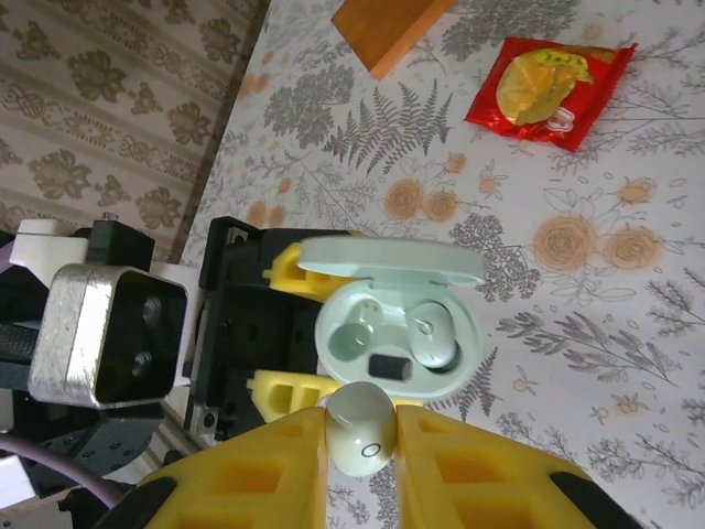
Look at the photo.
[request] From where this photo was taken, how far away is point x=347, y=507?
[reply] It's roughly 36.2cm from the lens.
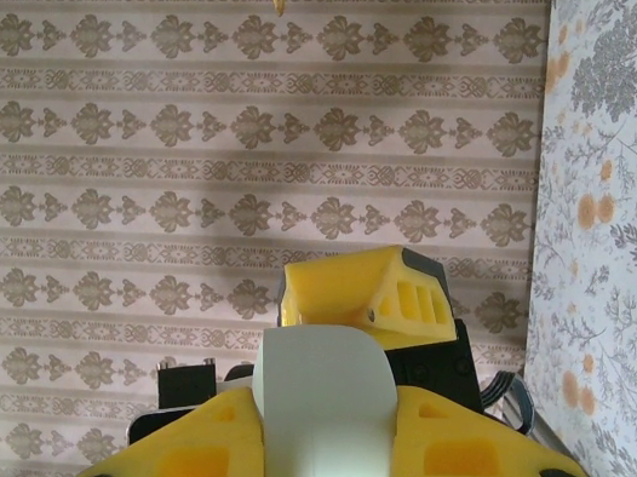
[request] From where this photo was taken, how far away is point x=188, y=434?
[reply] It's roughly 7.4cm from the lens.
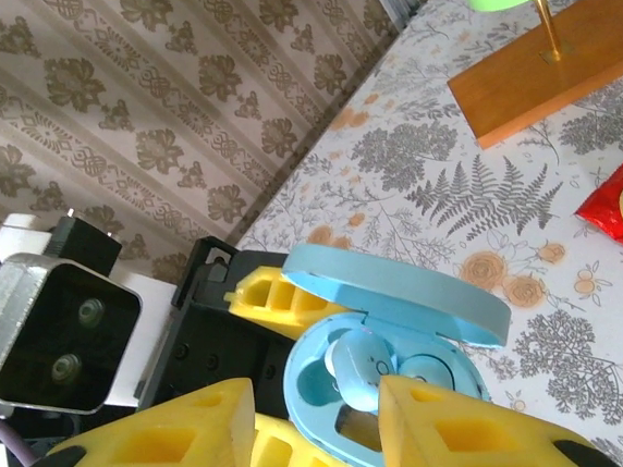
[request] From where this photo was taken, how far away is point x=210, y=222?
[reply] It's roughly 69.8cm from the lens.
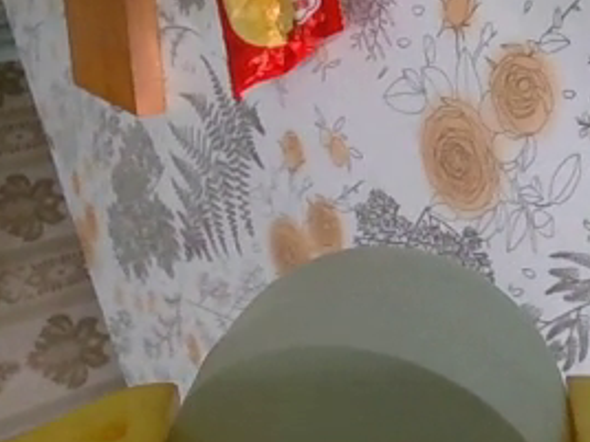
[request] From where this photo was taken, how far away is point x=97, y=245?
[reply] It's roughly 71.6cm from the lens.
